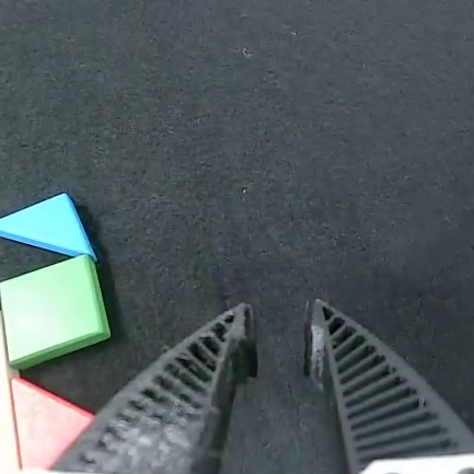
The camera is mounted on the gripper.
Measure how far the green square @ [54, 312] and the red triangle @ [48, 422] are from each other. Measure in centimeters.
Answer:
About 4.0 cm.
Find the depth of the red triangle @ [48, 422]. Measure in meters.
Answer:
The depth is 0.172 m.
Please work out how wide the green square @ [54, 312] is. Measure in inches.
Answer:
I'd estimate 1.4 in.
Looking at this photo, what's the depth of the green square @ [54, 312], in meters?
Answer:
0.188 m or so.
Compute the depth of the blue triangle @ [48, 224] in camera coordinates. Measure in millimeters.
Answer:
It's 204 mm away.
